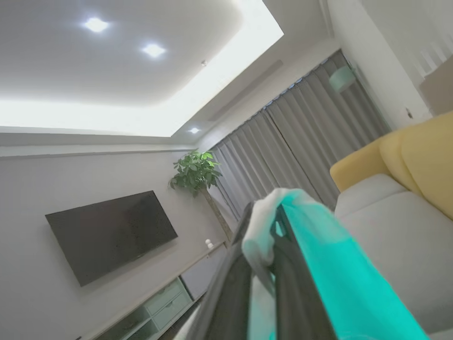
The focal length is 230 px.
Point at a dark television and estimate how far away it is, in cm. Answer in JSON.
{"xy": [111, 233], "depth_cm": 239.0}
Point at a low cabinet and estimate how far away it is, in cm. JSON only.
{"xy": [163, 301], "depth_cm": 226.2}
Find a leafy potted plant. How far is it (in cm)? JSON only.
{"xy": [195, 172], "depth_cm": 373.0}
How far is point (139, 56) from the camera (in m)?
2.393
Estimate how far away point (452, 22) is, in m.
1.201
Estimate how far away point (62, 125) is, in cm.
248.6
